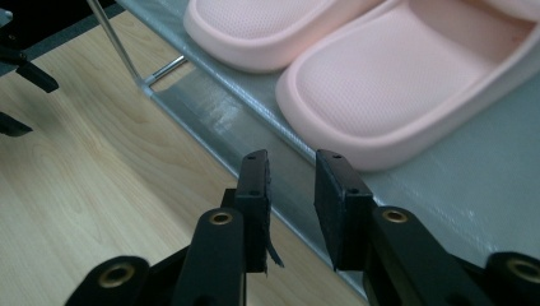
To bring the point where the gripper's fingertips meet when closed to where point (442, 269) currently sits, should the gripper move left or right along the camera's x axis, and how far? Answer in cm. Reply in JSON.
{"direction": "right", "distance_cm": 2.4}

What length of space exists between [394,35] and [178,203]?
0.28 m

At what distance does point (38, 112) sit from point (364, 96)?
447mm

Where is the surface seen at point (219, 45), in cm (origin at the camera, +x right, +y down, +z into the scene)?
(-3.1, -6.6, 17.0)

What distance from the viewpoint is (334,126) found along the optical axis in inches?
6.12

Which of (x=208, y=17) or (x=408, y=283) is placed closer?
(x=408, y=283)

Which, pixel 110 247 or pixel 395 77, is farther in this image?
pixel 110 247

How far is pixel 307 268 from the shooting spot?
0.31 m

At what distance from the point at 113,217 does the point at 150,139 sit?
10.9 centimetres

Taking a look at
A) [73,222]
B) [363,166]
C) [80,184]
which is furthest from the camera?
[80,184]

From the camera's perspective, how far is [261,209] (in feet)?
0.25

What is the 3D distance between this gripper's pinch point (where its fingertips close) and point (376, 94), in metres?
0.09

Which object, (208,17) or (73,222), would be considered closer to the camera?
(208,17)

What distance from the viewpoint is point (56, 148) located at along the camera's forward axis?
14.43 inches

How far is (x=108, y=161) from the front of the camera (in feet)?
1.18

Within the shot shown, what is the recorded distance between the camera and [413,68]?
0.18 metres

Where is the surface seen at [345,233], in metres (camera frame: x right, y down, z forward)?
(0.021, 0.022, 0.076)

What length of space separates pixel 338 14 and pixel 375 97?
0.07m

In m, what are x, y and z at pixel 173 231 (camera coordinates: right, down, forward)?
(-0.112, 0.092, 0.323)

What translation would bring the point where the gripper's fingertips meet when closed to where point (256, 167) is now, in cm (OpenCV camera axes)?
(-1.3, -0.2, -1.9)

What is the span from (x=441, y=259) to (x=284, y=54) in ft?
0.49

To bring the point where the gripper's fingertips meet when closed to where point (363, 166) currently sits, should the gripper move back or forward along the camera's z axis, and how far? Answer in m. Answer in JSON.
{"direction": "forward", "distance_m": 0.044}

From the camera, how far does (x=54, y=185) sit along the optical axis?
343mm

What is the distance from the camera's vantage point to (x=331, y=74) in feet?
0.57

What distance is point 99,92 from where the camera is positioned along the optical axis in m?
0.41

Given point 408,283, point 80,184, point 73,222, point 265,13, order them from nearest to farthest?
point 408,283 → point 265,13 → point 73,222 → point 80,184

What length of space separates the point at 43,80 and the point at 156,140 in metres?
0.16
